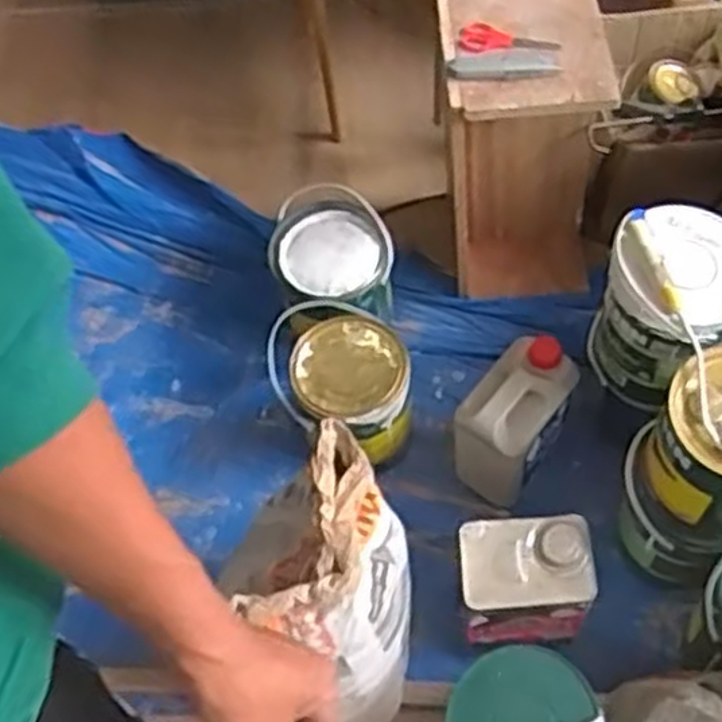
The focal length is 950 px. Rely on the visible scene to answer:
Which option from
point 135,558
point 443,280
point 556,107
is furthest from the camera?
point 443,280

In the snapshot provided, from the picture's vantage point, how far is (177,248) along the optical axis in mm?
1855

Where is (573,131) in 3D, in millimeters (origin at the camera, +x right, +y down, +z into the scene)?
(337, -365, 1459)

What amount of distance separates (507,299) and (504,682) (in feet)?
2.451

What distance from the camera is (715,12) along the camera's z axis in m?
1.630

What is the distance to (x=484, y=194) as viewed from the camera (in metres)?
1.572

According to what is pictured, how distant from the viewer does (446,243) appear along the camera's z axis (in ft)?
6.007

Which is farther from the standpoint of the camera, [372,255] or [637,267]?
[372,255]

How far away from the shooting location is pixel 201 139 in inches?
84.77

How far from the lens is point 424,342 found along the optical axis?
1697mm

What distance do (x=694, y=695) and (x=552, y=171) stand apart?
2.886 ft

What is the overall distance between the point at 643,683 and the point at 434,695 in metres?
0.311

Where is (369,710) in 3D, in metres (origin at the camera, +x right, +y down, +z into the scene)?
(0.018, 0.470, 1.326)

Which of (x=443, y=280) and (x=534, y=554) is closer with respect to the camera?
(x=534, y=554)

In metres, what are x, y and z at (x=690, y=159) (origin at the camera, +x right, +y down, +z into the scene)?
(0.536, -0.328, 1.474)

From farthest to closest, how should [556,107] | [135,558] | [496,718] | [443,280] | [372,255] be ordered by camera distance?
[443,280] > [372,255] > [556,107] > [496,718] > [135,558]

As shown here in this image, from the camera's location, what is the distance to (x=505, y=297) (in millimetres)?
1700

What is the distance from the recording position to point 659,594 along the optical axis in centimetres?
142.9

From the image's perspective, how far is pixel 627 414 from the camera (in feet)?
4.862

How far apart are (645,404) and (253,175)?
1.079 metres

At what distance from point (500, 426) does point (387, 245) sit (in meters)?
0.397

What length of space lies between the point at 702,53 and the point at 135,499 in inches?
60.52

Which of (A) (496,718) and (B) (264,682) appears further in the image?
(A) (496,718)
